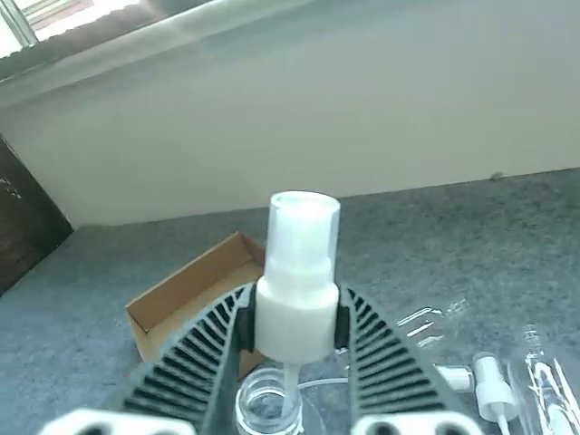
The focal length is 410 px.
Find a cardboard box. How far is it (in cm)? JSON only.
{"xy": [232, 263], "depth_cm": 48.6}
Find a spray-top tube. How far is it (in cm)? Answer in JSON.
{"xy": [303, 224], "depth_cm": 10.7}
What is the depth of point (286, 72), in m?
0.460
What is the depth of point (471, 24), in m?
0.381
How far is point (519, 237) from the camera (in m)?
0.381
